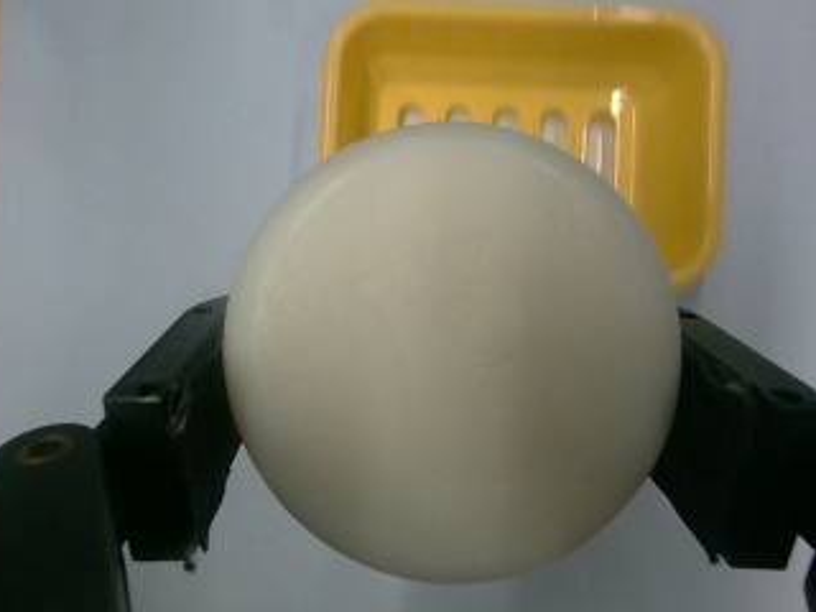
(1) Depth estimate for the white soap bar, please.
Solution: 2.6 inches
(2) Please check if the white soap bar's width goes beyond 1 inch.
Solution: yep
